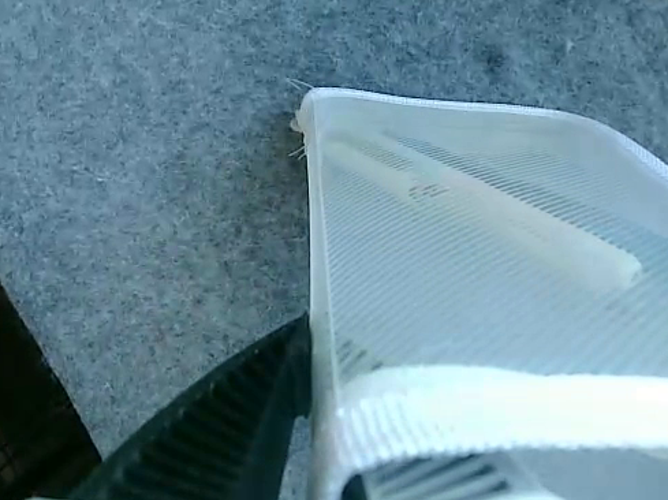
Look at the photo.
point (413, 126) or point (499, 452) nearer camera: Point (499, 452).
sensor-to-point (586, 93) distance: 259mm.
point (82, 130) distance from viewpoint: 266mm.
distance from camera to point (612, 123): 259mm.
nearest pick (point (387, 499), point (567, 49)): Point (387, 499).
